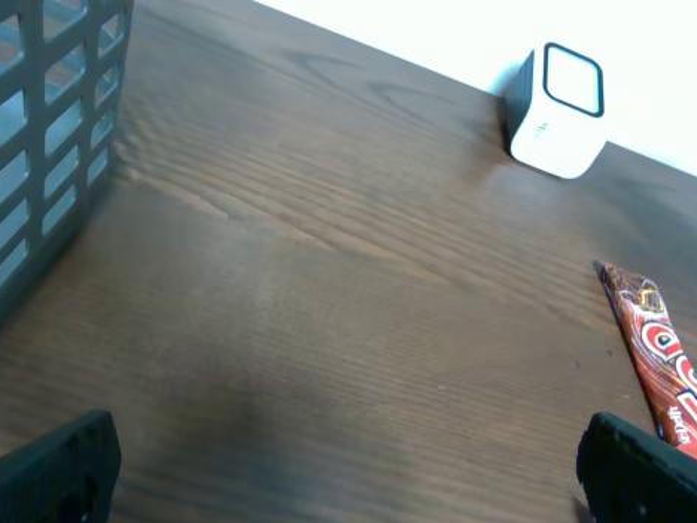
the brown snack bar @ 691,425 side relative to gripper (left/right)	Right.
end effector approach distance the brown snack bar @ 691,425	167 millimetres.
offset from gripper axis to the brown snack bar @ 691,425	Right by 228 millimetres / down by 158 millimetres.
